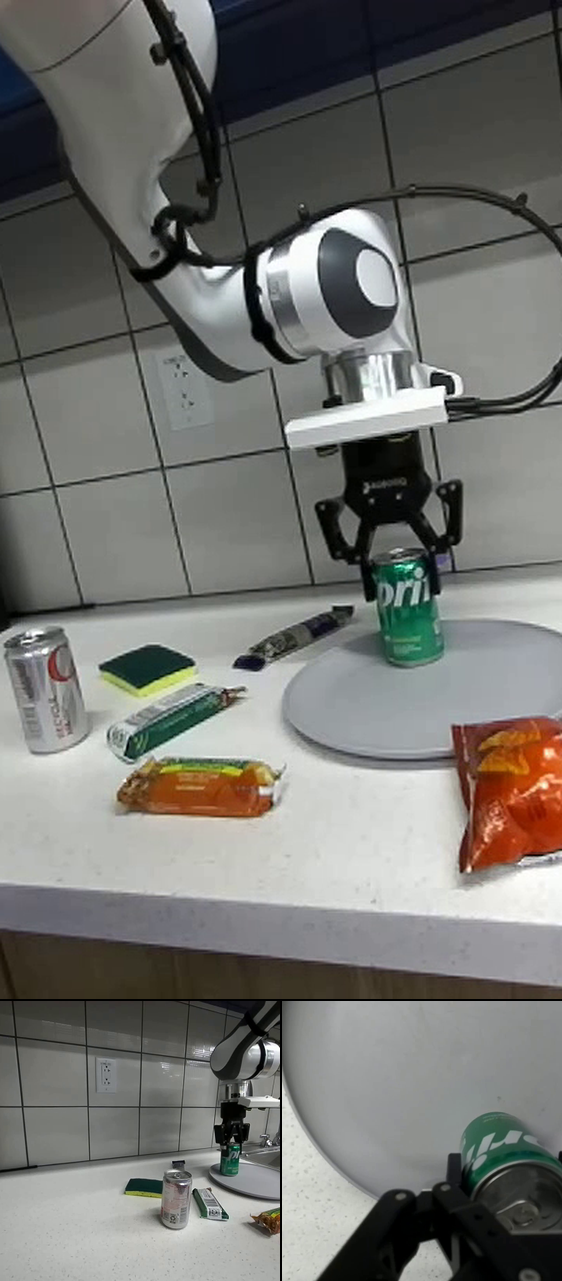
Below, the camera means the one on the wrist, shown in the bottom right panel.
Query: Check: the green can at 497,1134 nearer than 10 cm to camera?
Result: no
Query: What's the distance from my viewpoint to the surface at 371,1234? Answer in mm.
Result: 98 mm from the camera.
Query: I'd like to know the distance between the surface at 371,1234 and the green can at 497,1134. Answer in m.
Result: Looks like 0.096 m.
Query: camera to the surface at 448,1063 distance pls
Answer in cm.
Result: Its depth is about 21.7 cm.
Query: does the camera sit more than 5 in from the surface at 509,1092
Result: yes
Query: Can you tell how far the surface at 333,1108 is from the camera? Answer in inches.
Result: Roughly 9.1 in from the viewpoint.
